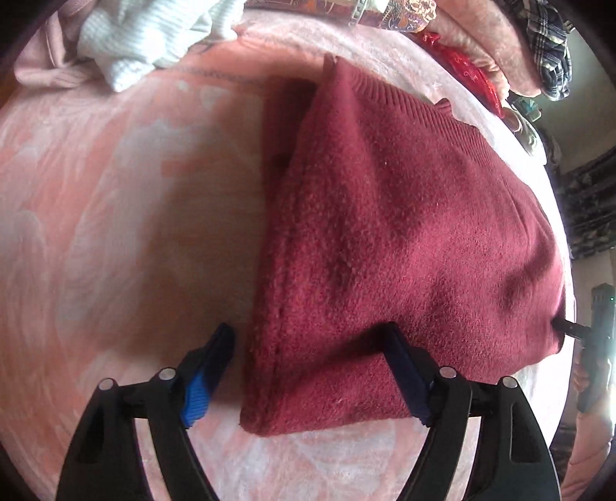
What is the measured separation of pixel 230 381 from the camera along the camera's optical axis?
0.335 ft

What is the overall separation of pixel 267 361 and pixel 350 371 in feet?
0.13

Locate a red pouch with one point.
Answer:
(470, 73)

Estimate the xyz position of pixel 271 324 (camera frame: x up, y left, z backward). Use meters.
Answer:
(-0.024, 0.014, -0.089)

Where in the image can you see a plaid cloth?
[551,50]

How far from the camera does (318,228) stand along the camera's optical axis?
0.10m

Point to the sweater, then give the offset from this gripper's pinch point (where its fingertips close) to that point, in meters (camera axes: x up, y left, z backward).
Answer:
(385,231), offset (0.048, -0.037, 0.022)

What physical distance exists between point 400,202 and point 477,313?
99 millimetres

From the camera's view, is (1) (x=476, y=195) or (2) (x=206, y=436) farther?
(1) (x=476, y=195)

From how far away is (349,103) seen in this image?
129mm

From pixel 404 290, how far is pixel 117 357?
0.495 feet

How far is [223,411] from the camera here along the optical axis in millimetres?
95

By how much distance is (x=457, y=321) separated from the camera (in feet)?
0.41

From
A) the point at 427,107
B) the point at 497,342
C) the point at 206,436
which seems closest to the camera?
the point at 206,436

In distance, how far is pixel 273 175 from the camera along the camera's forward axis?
0.14 m

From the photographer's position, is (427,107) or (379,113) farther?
(427,107)

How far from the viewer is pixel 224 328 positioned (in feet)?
0.33

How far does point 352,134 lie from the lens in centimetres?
11.9

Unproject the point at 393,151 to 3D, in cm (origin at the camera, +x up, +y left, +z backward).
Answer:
(6.7, -5.3, -13.0)

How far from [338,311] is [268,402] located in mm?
49
